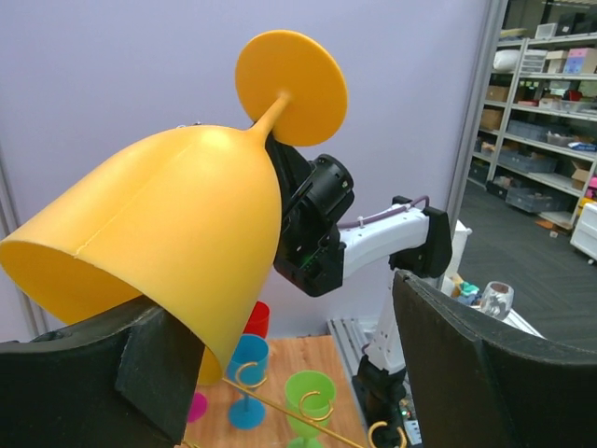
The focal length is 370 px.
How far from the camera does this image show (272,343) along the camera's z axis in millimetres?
932

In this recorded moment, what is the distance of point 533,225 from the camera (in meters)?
4.25

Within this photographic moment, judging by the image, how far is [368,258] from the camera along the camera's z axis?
484 mm

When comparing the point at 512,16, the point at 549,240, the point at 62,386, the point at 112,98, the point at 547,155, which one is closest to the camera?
the point at 62,386

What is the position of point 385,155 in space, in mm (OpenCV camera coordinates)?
(190, -168, 852)

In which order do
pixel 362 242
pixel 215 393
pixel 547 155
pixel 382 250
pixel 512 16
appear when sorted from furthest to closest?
pixel 512 16, pixel 547 155, pixel 215 393, pixel 382 250, pixel 362 242

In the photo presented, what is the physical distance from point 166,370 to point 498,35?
913mm

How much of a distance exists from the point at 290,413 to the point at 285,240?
0.34m

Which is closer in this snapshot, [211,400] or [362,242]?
[362,242]

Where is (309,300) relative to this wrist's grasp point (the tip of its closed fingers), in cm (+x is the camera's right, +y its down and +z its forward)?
(1.4, 17.9, 84.3)

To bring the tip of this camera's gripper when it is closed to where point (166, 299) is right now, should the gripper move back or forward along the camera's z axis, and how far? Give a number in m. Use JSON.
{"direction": "back", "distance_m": 0.048}

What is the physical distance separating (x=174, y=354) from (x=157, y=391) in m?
0.01

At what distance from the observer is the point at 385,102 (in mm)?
800

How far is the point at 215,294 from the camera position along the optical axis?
0.425ft

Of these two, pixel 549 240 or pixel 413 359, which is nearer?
pixel 413 359

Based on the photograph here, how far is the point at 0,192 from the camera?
0.74 meters

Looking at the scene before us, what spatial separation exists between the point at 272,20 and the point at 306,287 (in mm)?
550

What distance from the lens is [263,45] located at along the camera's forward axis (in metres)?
0.21

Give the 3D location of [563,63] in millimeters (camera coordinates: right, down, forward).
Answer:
(2907, -1828, 4031)

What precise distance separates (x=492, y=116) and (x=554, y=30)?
135.3 centimetres

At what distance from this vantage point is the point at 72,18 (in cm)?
65.2

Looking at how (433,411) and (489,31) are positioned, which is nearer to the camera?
(433,411)

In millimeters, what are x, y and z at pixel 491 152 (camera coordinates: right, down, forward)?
(2847, -1137, 5514)

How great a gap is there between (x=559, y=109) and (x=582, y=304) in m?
2.54

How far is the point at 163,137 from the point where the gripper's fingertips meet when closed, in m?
0.10

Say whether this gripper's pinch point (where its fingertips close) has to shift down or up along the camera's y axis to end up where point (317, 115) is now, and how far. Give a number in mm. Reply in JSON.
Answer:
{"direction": "up", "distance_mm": 87}

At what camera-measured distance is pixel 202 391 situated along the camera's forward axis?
0.78m
